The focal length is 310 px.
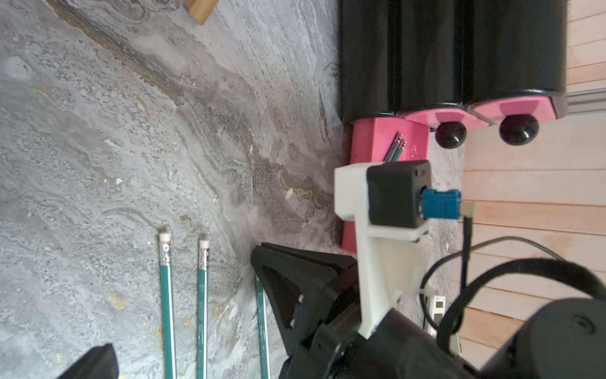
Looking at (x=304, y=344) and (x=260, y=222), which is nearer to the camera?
(x=304, y=344)

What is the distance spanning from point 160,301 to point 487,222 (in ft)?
2.64

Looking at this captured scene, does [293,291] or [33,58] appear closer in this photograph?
[33,58]

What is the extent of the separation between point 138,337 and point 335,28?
33.4cm

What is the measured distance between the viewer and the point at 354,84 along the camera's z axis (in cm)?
33.2

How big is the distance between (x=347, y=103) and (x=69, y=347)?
30.3cm

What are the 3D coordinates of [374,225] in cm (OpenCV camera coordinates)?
(3.5, 1.7, 16.5)

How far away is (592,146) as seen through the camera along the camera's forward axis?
0.74m

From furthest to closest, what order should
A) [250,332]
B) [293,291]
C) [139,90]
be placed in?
[250,332], [293,291], [139,90]

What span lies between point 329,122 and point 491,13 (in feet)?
0.52

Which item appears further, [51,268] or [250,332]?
[250,332]

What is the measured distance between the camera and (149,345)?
18.6cm

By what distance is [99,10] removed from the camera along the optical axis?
156 mm

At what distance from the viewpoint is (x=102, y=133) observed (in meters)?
0.16

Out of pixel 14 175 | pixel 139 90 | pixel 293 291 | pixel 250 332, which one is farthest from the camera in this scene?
pixel 250 332

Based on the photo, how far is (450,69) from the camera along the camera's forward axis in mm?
282

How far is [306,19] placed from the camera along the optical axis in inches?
12.05

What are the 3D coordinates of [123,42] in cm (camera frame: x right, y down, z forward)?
(-10.7, -8.2, 16.7)

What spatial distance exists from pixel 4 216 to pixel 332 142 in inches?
11.29

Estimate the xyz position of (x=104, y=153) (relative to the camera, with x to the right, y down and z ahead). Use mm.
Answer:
(-114, -19, 160)

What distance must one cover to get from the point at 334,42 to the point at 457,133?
16.0 cm

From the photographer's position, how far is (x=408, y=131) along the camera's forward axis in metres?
0.45

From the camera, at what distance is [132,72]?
0.17 meters
